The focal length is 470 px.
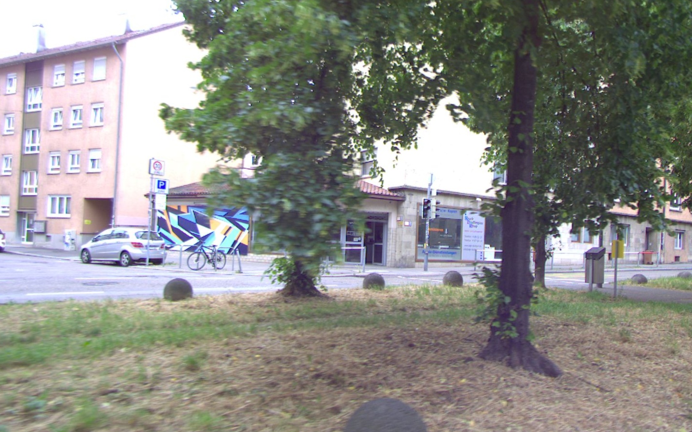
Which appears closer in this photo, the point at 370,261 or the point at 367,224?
the point at 367,224

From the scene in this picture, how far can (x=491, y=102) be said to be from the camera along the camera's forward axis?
4025mm

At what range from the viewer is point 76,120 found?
31125mm

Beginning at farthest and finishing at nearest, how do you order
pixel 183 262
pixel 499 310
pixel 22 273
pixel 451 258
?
pixel 451 258
pixel 183 262
pixel 22 273
pixel 499 310

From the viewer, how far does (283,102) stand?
3381 mm

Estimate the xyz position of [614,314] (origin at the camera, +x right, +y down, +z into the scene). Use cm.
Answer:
(414, 146, 705)

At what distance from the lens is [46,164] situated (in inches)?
1279

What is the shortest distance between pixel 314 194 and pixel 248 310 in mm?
4167

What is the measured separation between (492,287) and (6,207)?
128ft

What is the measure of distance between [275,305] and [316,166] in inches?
168

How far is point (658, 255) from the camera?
32.4 metres

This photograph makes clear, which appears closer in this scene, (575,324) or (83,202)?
(575,324)

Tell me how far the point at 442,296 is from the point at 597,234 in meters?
4.03

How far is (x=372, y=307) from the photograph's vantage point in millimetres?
7439

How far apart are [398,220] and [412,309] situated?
1491cm

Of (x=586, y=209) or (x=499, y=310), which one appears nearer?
(x=499, y=310)

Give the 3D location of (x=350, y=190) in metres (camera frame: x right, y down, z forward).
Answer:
(0.03, -0.15, 2.93)

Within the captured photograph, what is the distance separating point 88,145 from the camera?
3063 cm

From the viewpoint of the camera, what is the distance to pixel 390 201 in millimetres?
21856

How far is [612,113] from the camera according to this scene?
4.51 meters

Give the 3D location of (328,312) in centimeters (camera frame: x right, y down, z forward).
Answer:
(-25, 138, 699)

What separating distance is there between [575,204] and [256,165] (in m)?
3.49

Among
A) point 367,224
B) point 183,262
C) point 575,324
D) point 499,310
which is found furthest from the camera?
point 183,262
